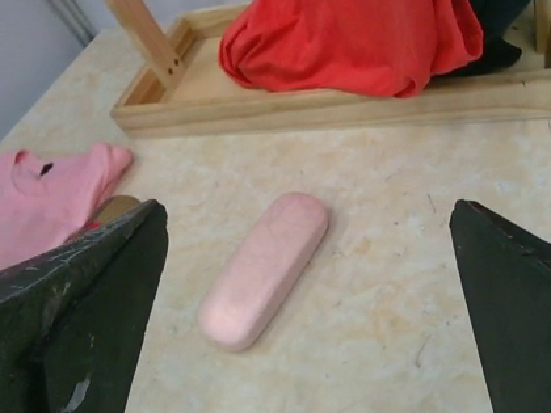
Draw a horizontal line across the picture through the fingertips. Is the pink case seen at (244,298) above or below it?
below
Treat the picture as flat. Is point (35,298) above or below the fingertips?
below
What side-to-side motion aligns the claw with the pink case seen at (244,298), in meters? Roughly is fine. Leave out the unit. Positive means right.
-0.07
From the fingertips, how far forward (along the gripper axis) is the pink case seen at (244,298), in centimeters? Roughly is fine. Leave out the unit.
10
